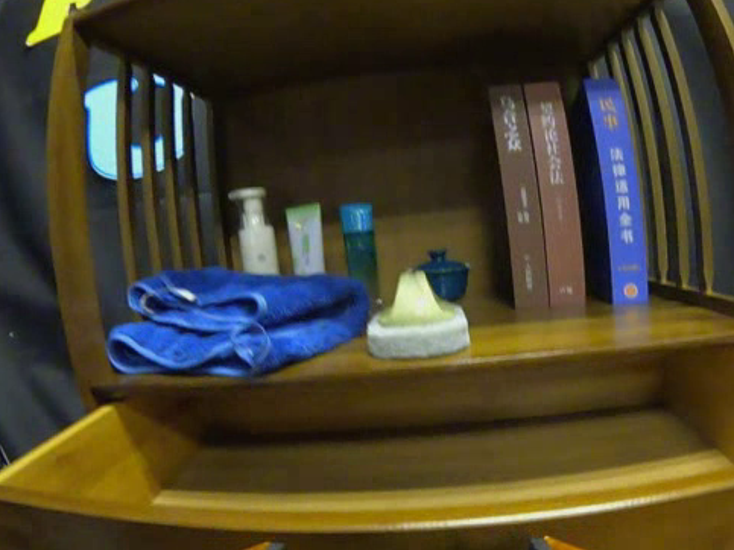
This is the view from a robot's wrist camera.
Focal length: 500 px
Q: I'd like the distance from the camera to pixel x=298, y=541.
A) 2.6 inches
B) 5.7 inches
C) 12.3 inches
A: B) 5.7 inches
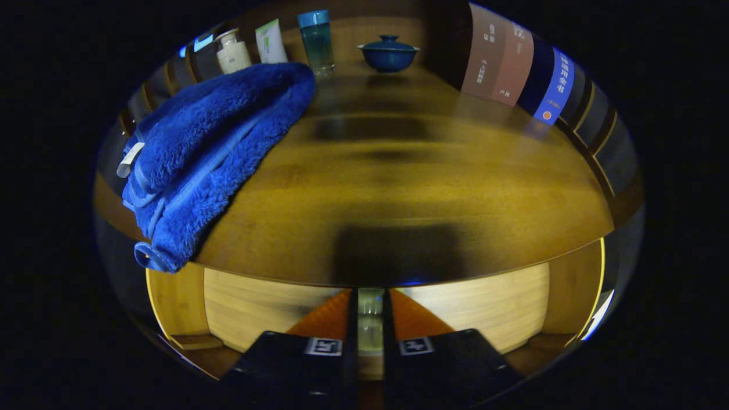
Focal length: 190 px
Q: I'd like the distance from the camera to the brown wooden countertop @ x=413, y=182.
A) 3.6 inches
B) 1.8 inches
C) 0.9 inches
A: A) 3.6 inches
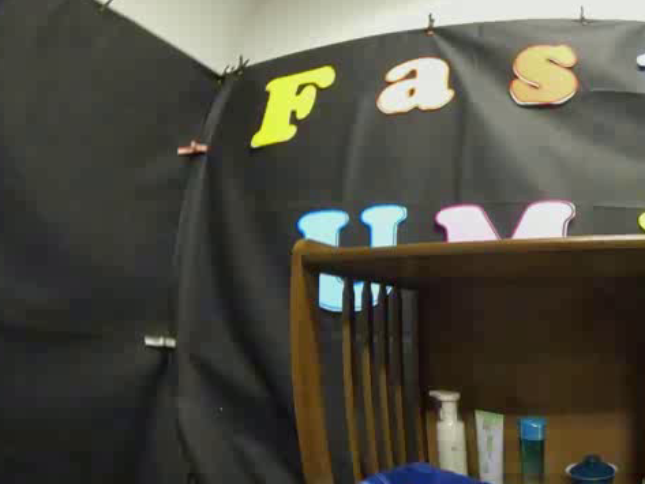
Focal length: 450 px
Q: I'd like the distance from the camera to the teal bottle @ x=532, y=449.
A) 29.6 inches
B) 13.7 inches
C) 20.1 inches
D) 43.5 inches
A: C) 20.1 inches
